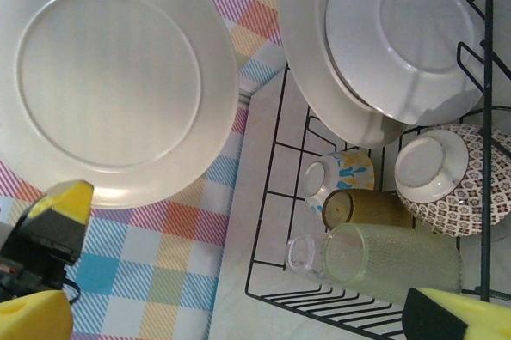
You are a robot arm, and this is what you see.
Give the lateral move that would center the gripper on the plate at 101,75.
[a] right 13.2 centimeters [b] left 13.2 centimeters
b
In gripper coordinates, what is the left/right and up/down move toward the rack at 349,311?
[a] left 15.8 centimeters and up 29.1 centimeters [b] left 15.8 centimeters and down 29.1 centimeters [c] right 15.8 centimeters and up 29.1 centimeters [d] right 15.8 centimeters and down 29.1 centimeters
d
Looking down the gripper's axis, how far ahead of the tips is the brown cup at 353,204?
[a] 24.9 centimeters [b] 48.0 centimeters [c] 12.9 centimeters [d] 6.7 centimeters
a
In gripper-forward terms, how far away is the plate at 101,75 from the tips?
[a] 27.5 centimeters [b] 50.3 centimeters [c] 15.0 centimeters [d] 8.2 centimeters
a
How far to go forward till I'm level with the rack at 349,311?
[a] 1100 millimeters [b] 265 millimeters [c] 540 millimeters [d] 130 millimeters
b
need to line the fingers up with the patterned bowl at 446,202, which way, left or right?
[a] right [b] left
a
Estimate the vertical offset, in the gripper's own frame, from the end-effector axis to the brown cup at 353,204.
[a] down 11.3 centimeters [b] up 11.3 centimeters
a
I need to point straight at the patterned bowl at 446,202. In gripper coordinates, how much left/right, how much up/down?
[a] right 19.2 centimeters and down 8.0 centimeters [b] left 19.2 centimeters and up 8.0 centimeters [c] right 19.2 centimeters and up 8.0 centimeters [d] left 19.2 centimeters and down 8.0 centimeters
a
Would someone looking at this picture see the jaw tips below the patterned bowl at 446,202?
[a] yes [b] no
a
